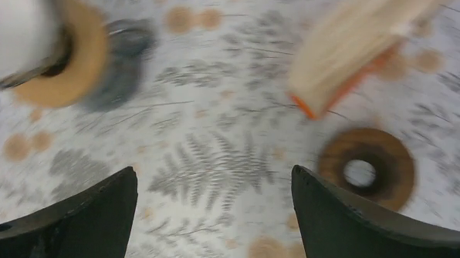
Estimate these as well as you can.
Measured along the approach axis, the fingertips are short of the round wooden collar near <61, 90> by 14.2cm.
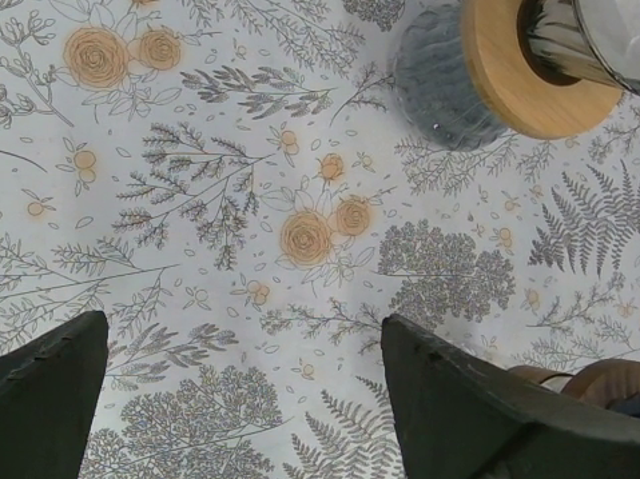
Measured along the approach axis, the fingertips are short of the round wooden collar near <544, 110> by 18.1cm.
